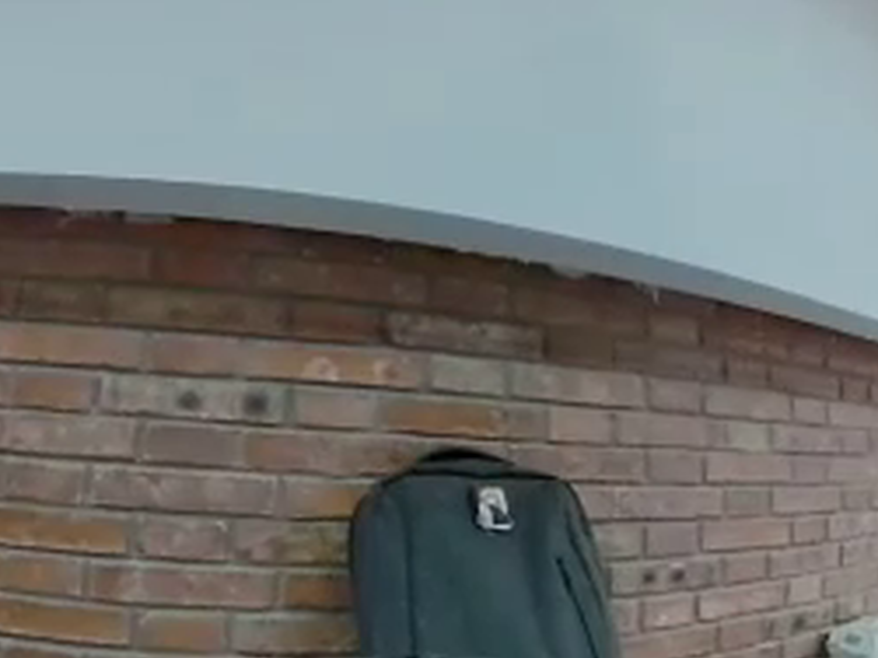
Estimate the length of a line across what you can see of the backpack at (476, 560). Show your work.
Real span ≈ 27.9 cm
Edge pixels: (352, 540), (604, 581)
Span in pixels = √((604 − 352)² + (581 − 540)²) = 255 px
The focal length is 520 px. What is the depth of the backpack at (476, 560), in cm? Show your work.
Distance = focal length × real span ÷ span in pixels = 520 × 27.9 ÷ 255 = 56.9 cm
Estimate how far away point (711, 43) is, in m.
0.705
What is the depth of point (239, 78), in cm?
53.2
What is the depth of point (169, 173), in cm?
51.2
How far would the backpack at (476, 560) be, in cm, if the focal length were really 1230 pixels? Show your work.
Distance = focal length × real span ÷ span in pixels = 1230 × 27.9 ÷ 255 = 134.6 cm
